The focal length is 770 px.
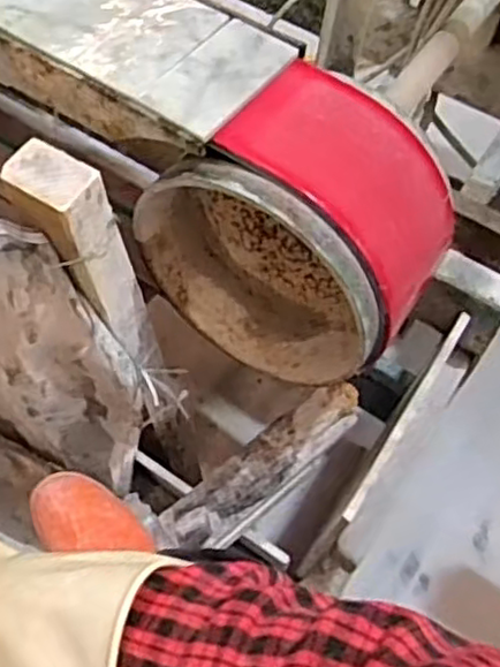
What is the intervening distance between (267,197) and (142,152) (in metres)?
0.465

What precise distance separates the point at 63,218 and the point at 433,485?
867 millimetres

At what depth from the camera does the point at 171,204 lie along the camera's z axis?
31.85 inches

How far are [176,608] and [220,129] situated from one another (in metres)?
0.399

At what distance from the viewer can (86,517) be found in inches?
32.18

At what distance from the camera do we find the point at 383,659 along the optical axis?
315mm

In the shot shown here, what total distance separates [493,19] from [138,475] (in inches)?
32.95

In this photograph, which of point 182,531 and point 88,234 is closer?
point 88,234

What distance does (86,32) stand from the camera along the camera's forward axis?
691 mm

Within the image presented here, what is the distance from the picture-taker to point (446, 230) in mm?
738

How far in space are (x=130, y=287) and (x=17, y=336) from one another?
0.139 metres

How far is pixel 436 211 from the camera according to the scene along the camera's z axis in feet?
2.358

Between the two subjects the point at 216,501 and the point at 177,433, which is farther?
the point at 177,433

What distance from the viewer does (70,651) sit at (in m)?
0.378

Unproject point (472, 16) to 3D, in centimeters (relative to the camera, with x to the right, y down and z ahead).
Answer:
(29.1, -41.5, 98.0)

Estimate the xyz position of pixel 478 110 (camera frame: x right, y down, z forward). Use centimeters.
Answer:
(37.3, -36.7, 123.9)

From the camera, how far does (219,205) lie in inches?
31.96

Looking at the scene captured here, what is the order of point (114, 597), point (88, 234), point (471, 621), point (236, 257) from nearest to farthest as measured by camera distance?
point (114, 597) → point (88, 234) → point (236, 257) → point (471, 621)

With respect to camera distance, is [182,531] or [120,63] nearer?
[120,63]

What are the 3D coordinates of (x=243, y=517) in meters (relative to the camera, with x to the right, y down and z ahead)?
(-0.008, 0.206, 0.894)

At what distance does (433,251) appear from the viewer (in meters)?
0.738

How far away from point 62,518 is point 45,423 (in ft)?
0.472

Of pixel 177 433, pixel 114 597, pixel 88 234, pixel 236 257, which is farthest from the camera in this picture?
pixel 177 433
